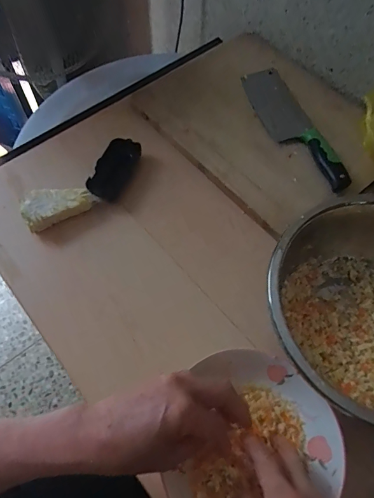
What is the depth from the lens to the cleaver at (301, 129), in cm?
58.4
